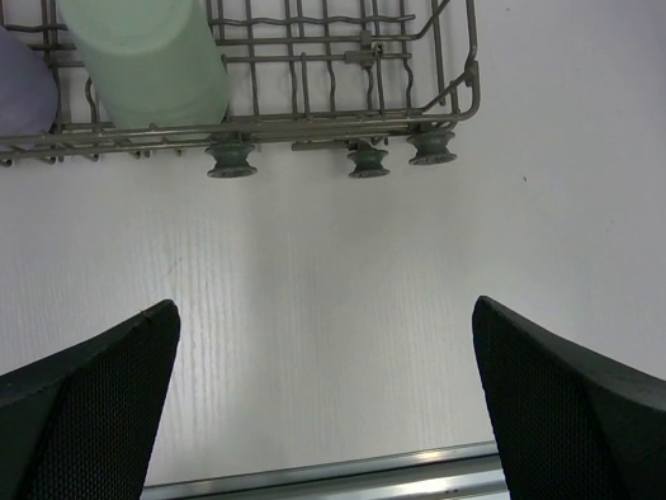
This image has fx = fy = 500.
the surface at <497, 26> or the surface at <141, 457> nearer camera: the surface at <141, 457>
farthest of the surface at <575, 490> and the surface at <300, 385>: the surface at <300, 385>
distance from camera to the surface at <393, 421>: 0.383 m
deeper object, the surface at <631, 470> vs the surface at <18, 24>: the surface at <18, 24>
